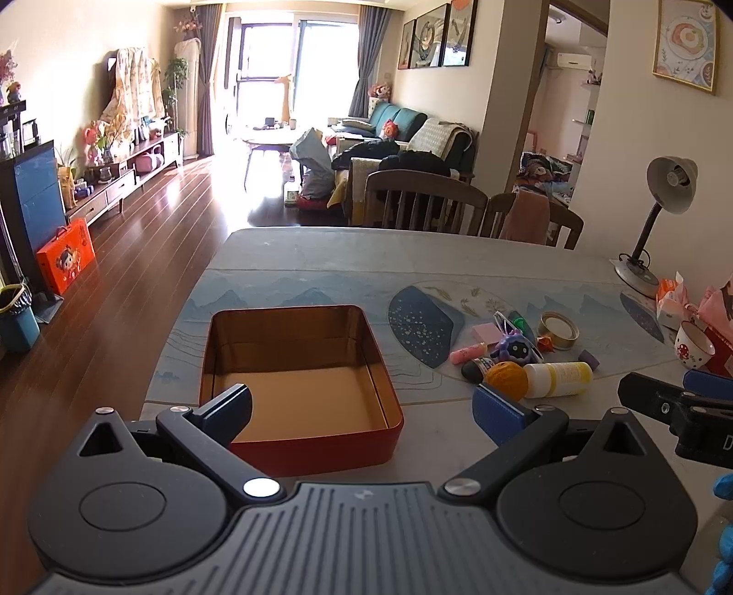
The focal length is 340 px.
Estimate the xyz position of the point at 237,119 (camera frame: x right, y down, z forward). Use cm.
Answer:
(-174.3, -261.5, 408.9)

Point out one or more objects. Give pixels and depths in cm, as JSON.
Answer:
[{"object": "purple toy", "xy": [512, 349], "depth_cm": 42.2}, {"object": "pink stick", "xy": [467, 355], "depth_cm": 44.6}, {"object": "tape roll", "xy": [558, 324], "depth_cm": 51.7}, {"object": "orange ball", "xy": [506, 379], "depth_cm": 36.7}, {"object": "red tin box", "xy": [257, 446], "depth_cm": 25.4}]

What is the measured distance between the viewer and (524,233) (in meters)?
1.193

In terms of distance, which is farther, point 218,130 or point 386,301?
point 218,130

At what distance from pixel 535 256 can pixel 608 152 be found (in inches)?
29.93

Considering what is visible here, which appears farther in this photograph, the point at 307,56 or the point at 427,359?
the point at 307,56

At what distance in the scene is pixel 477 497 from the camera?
0.181 ft

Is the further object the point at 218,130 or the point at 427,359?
the point at 218,130

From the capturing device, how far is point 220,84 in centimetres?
370.3

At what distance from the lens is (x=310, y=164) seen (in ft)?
8.044

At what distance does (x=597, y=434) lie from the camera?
0.224 feet

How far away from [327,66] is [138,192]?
299.9 cm

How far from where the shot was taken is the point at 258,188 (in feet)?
10.466

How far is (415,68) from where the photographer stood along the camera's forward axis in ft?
10.116

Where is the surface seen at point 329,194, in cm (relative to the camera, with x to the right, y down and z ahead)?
(-25.5, -85.6, 254.3)

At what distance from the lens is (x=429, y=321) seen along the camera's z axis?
1.692 feet

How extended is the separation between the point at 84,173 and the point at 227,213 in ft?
4.636

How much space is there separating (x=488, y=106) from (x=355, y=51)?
3.028 metres
